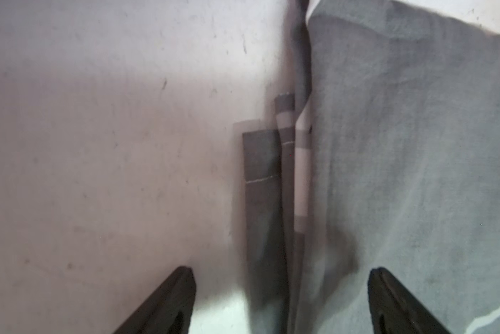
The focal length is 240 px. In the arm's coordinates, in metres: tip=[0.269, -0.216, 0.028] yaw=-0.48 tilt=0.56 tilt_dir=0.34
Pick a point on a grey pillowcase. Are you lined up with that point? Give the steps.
Grey pillowcase: pixel (456, 157)
Going straight down, the gripper lands at: (268, 264)
Offset right in the picture ≈ 0.091 m
Offset up in the picture ≈ 0.042 m
Picture right, in the arm's axes = (cos(yaw), sin(yaw)) = (cos(-0.48), sin(-0.48)) = (0.887, -0.462)
Picture up, in the arm's axes = (-sin(yaw), cos(yaw)) = (0.462, 0.887)
Move = offset right × picture right + offset up × picture up = 0.091 × (0.887, -0.462) + 0.042 × (0.462, 0.887) = (0.100, -0.005) m
New position = tip + move = (0.269, -0.216) + (0.100, -0.005) = (0.369, -0.221) m
Distance to move = √(0.100² + (-0.005)²) = 0.100 m
Lined up (within 0.02 m)? 0.100 ≥ 0.02, so no
